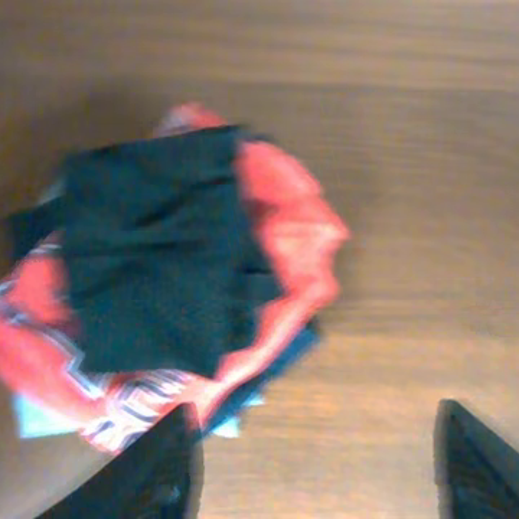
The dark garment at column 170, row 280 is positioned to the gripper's left.
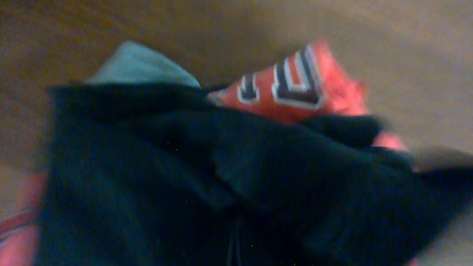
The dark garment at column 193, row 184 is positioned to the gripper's left.
